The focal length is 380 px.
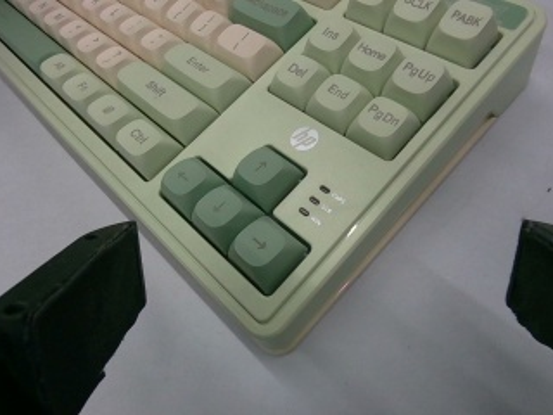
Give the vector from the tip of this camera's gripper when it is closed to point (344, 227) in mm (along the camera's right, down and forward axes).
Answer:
(8, 0, 1)

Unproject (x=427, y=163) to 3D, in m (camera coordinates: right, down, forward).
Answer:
(0.048, -0.014, 0.118)

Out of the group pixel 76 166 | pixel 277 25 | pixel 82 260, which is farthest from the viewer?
pixel 76 166

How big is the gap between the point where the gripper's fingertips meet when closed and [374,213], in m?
0.018

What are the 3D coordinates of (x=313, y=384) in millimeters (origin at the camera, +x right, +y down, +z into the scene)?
(12, 55, 115)

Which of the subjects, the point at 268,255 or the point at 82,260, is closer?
the point at 82,260

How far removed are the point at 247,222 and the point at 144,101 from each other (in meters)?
0.073

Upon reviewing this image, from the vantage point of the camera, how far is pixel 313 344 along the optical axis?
12.1 cm

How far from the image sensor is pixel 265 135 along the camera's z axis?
0.446 ft

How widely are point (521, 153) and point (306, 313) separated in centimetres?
10.3

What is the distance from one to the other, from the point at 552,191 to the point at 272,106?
105 mm

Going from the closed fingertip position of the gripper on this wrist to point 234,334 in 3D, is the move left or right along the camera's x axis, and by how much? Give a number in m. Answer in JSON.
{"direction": "left", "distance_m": 0.027}

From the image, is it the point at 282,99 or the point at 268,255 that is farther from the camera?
the point at 282,99

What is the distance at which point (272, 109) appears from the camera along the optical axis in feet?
0.459

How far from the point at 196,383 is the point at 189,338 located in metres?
0.015

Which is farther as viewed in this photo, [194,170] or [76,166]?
[76,166]

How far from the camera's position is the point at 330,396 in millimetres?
113

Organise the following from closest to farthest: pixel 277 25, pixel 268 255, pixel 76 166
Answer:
1. pixel 268 255
2. pixel 277 25
3. pixel 76 166

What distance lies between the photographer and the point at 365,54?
0.131m

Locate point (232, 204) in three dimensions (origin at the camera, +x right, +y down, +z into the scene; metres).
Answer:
(-0.014, -0.001, 0.118)

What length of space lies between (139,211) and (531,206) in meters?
0.139

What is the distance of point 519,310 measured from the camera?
0.083 metres

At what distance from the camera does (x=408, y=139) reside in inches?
4.72

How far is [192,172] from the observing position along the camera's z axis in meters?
0.128

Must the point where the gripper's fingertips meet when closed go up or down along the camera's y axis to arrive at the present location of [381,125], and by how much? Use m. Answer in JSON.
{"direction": "up", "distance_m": 0.033}

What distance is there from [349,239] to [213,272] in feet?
0.140

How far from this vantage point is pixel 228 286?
113mm
